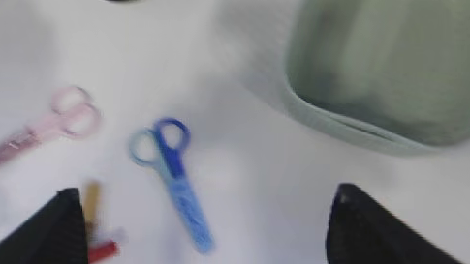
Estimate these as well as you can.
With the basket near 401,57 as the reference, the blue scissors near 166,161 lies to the left in the picture.
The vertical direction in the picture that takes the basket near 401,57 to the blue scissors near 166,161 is down.
